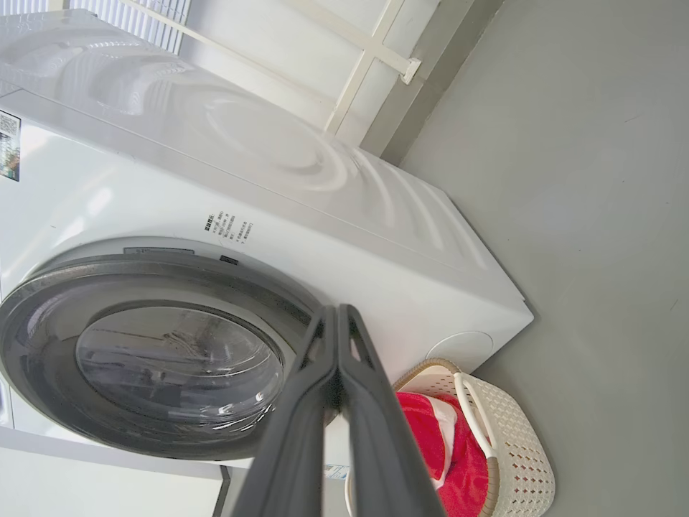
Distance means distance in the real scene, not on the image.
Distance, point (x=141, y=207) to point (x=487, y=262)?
495 millimetres
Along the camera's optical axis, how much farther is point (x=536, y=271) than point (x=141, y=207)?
228 millimetres
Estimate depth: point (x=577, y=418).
454 millimetres
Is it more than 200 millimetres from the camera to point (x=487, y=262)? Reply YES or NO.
YES
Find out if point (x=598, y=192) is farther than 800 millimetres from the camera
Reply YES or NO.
NO
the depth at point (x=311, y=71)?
1108 millimetres
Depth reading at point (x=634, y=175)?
484 millimetres
